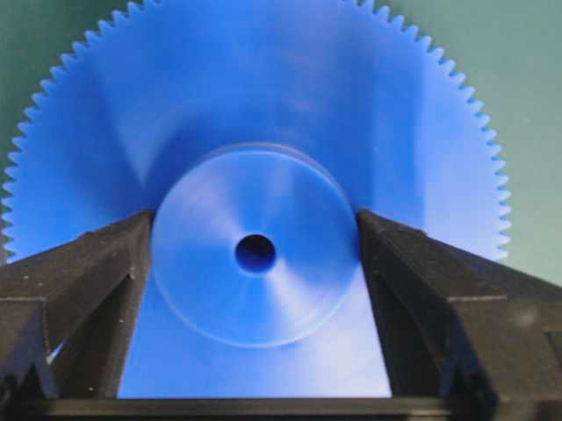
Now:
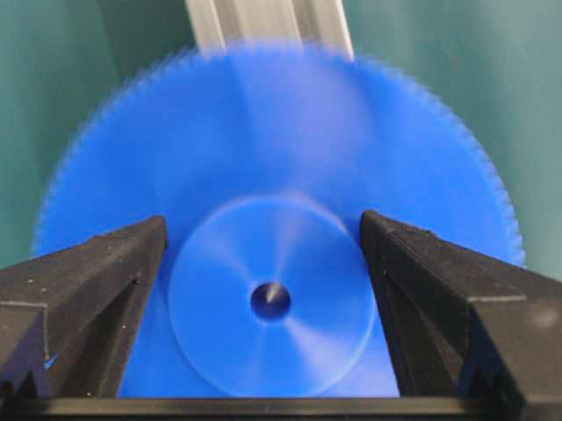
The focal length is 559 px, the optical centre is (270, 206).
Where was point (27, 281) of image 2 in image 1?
on the gripper
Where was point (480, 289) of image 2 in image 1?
on the gripper
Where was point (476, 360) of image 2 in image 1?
on the gripper
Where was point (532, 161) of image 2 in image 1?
out of view
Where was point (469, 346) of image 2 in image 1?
on the gripper
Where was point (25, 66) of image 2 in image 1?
out of view
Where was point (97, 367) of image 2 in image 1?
on the gripper
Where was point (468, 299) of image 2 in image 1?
on the gripper
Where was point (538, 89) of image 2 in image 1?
out of view
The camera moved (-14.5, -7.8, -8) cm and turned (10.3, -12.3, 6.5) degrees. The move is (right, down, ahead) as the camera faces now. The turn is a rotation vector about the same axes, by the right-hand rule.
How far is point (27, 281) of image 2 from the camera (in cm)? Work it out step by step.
Same point in image 1: it moves with the camera, so can't triangulate
Depth by eye: about 10.8 cm
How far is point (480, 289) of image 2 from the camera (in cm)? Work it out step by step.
Same point in image 1: it moves with the camera, so can't triangulate
Depth by eye: about 10.1 cm
